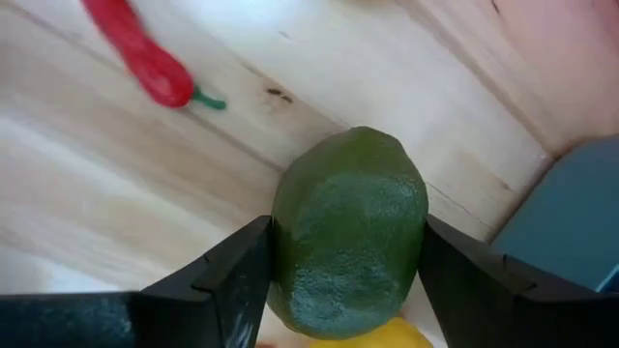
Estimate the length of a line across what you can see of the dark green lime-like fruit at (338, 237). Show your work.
Physical size ~ 4.6 cm
Edge pixels: (275, 237), (423, 237)
Size in pixels = 423 - 275 = 148 px
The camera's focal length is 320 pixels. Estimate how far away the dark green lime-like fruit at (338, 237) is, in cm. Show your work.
Distance from the camera = focal length * physical size / size in pixels = 320 * 4.6 / 148 = 9.9 cm
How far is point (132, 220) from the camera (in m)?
0.12
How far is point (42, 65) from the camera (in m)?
0.10
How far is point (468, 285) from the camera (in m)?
0.07
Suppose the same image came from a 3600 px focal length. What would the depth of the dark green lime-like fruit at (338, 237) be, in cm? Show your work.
Distance from the camera = focal length * physical size / size in pixels = 3600 * 4.6 / 148 = 111.9 cm
